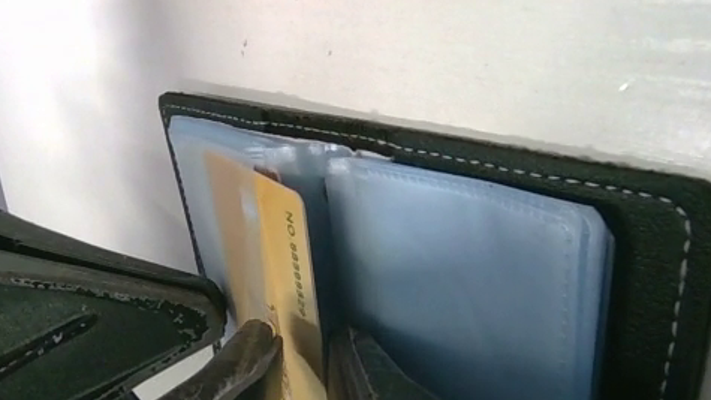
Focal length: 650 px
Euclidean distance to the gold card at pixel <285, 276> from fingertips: 0.015 metres
